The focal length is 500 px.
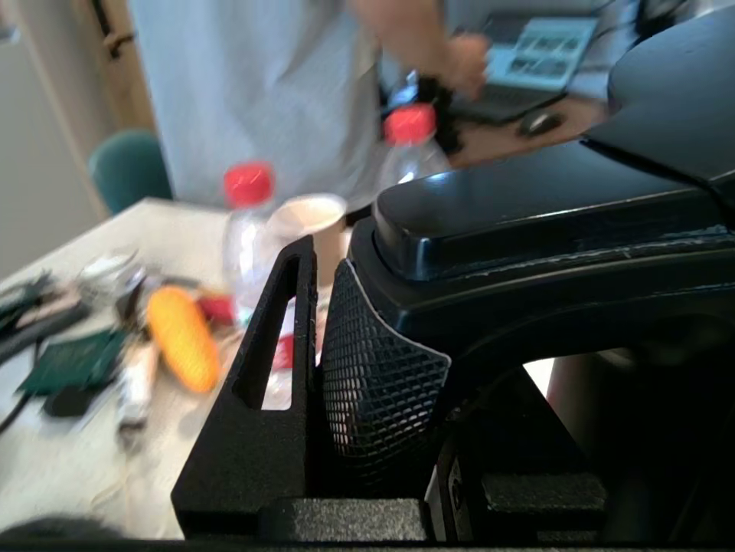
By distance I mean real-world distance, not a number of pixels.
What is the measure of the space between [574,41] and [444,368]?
1399mm

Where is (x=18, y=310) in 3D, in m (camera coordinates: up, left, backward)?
(-0.041, 0.415, -0.551)

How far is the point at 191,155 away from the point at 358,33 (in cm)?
33.6

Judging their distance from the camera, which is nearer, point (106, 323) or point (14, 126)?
point (106, 323)

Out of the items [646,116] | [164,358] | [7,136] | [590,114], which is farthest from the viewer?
[7,136]

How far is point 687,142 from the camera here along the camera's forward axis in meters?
0.080

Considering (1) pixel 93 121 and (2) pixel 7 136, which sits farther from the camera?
(1) pixel 93 121

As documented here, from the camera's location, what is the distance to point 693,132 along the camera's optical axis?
0.083 m

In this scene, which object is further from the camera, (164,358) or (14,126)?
(14,126)

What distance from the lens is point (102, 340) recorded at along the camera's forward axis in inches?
19.21

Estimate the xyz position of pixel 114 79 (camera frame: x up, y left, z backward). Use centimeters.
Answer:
(82.6, 106.4, -199.6)

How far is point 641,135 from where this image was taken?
0.286ft

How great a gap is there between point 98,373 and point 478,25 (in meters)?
1.409

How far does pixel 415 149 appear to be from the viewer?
0.395m

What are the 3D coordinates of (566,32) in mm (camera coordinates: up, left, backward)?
(596, -486, -1266)

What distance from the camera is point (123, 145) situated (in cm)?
130.7

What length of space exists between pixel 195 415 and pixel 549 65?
1219 mm

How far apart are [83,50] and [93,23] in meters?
0.114

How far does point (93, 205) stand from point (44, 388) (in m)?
1.662

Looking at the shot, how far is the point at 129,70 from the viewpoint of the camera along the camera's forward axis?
1.968m

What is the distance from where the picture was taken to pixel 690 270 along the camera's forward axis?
0.070 metres

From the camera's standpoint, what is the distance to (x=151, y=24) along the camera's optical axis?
72.8 cm

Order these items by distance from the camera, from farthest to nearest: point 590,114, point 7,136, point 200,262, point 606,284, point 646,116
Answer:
1. point 7,136
2. point 590,114
3. point 200,262
4. point 646,116
5. point 606,284
